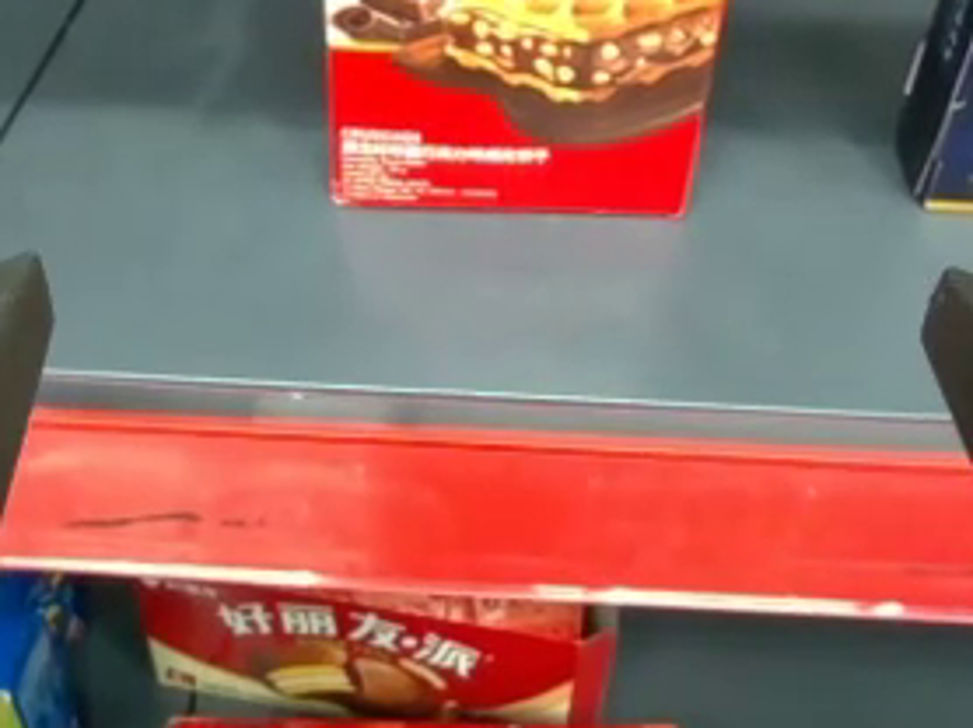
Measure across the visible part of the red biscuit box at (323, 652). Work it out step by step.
True size ≈ 25.5 cm
Edge pixels: (152, 643), (606, 668)
Apparent size = √((606 − 152)² + (668 − 643)²) = 455 px
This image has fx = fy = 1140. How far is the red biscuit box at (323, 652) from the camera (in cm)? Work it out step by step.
Depth = focal length × true size ÷ apparent size = 1140 × 25.5 ÷ 455 = 63.9 cm
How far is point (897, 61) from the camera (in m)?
0.398
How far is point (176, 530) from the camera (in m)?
0.277
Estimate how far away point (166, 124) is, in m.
0.357
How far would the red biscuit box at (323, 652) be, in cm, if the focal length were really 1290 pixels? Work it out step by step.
Depth = focal length × true size ÷ apparent size = 1290 × 25.5 ÷ 455 = 72.3 cm
